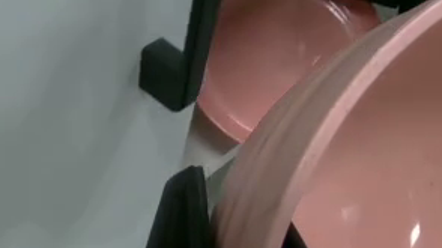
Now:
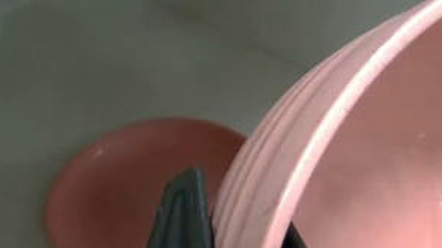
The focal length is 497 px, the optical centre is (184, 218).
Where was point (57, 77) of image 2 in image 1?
out of view
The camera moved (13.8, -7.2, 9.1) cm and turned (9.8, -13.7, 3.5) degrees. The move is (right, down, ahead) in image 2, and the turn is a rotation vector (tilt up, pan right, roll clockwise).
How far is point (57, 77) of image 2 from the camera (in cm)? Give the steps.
Same point in image 1: out of view, so can't triangulate
Depth ≈ 53.0 cm
